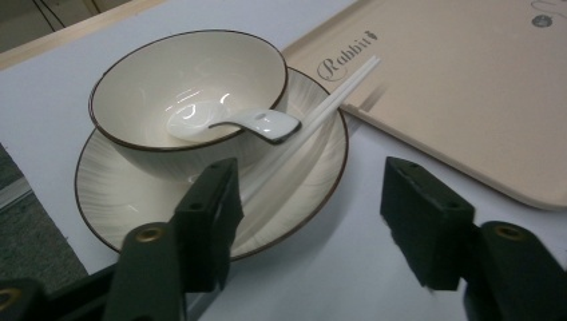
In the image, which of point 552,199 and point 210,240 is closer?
point 210,240

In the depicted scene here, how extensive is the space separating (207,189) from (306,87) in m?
0.171

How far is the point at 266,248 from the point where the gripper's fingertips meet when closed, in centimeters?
5.6

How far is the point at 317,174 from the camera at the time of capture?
0.198m

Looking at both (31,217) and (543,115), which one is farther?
(31,217)

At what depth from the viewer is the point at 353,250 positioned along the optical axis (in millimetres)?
180

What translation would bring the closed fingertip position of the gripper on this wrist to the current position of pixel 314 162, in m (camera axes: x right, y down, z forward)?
(0.013, -0.006, 0.094)

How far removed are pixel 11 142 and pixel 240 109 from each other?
213 mm

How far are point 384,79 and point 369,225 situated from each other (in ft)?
0.498

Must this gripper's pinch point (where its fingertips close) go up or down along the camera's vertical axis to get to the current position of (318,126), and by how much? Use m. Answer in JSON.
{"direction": "up", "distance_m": 0.032}

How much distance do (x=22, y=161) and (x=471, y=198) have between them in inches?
13.74

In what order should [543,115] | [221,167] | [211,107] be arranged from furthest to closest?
[543,115] → [211,107] → [221,167]

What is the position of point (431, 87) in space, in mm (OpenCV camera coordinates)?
(136, -67, 266)

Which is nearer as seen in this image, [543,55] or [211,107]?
[211,107]

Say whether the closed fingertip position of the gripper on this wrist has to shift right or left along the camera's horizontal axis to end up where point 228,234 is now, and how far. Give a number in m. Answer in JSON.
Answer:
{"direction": "left", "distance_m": 0.026}

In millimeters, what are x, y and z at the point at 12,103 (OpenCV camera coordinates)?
(-266, -56, 283)

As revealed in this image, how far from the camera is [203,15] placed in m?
0.372

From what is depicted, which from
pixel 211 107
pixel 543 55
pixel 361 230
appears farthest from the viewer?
pixel 543 55

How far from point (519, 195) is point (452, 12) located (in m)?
0.259

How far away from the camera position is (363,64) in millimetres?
289

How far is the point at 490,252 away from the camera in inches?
2.45

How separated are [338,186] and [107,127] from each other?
15.1 cm

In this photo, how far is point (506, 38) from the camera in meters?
0.309

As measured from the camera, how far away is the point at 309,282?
17.0 centimetres

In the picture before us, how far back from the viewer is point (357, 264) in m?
0.175

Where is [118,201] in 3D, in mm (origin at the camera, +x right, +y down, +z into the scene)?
(-112, 28, 196)

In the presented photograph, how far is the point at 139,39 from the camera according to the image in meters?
0.344
